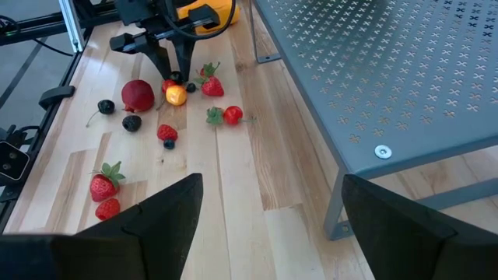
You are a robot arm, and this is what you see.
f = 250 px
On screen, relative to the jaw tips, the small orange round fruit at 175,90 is higher.
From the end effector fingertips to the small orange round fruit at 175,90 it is 32 cm.
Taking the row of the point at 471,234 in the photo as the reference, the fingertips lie above it.
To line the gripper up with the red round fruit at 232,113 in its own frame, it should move 4 cm left and 3 cm down.
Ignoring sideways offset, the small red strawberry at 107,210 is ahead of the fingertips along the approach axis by 14 cm.
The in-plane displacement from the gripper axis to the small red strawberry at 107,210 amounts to 17 cm left and 12 cm down.
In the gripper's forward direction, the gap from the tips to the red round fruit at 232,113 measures 24 cm.
